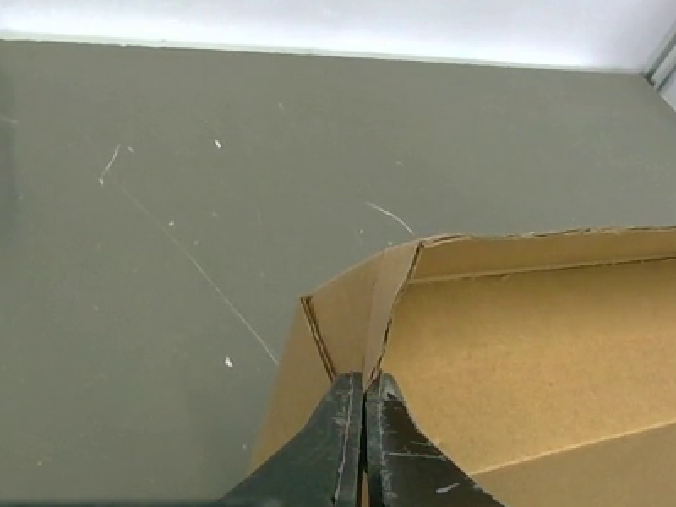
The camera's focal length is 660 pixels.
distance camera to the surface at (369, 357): 14.5 cm
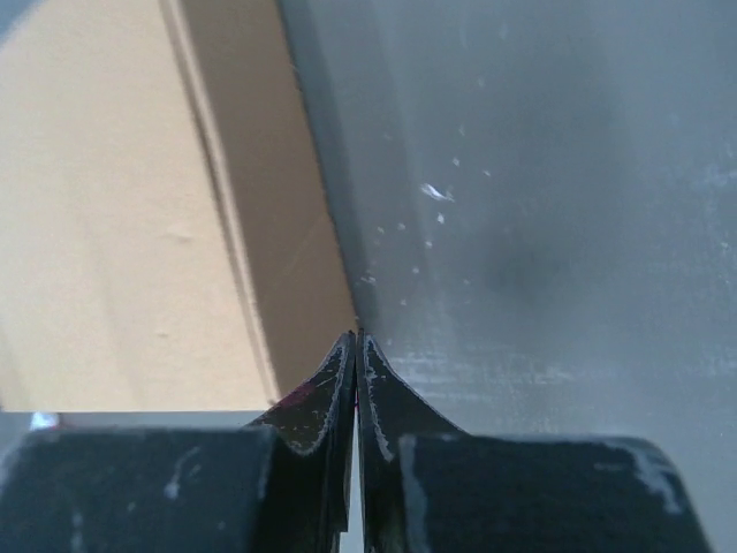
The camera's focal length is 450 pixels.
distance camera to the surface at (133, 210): 17.9 cm
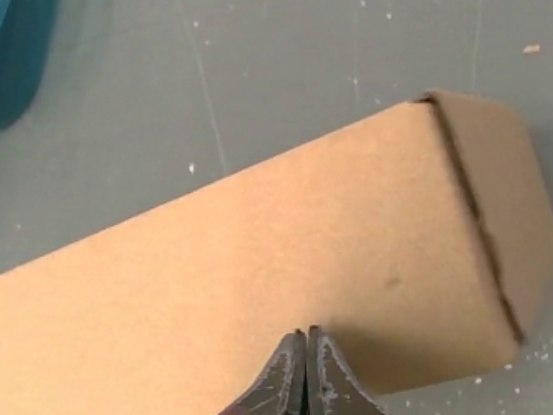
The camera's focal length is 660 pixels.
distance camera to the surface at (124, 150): 47.5 cm
